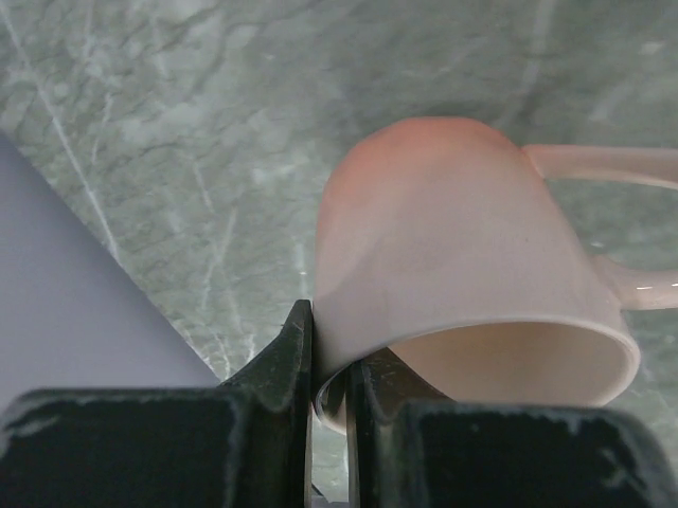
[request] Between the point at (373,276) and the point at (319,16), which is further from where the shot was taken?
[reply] Farther: the point at (319,16)
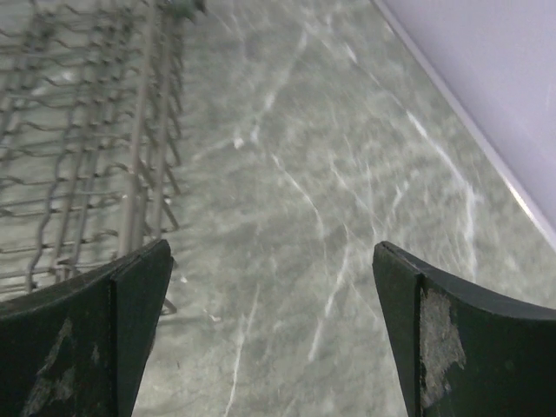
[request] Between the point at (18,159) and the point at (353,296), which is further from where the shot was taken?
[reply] Farther: the point at (18,159)
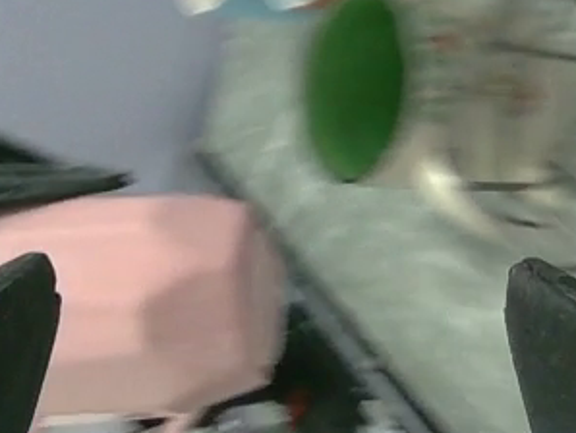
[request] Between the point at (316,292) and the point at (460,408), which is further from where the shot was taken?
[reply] Farther: the point at (316,292)
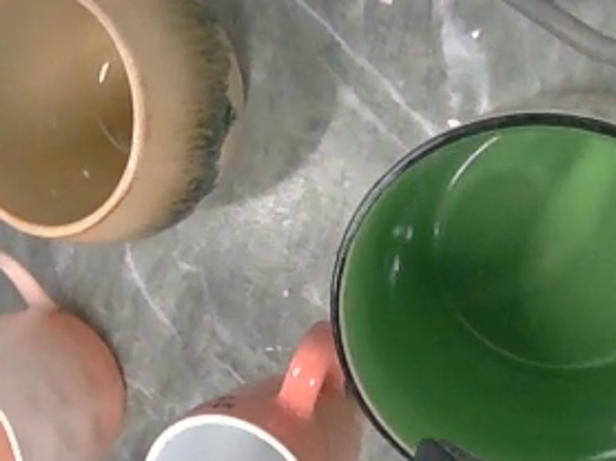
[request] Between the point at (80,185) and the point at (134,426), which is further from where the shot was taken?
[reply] Farther: the point at (134,426)
